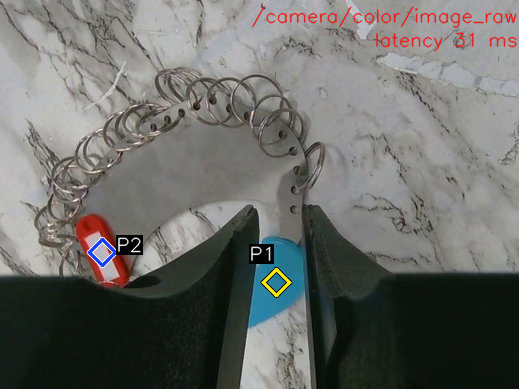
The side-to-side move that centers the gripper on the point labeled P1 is 0.4 centimeters to the left.
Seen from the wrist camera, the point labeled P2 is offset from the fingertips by 11.2 centimeters to the left.
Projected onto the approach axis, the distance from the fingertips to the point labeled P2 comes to 2.3 centimeters.
